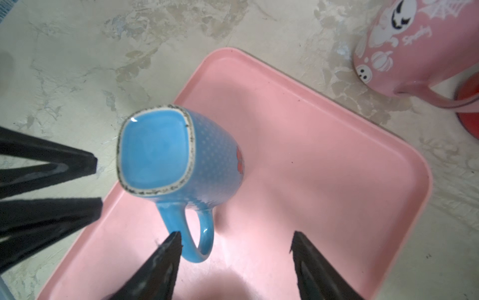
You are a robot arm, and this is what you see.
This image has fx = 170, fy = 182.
- After rotating the image a quarter turn to the right, would the blue mug located at x=180, y=166 sit above or below the pink mug located at x=418, y=45?
- above
- Suppose the pink mug located at x=418, y=45 gets packed so it sits right over the blue mug located at x=180, y=166. In the photo, does the pink mug located at x=418, y=45 move right or left?
- left
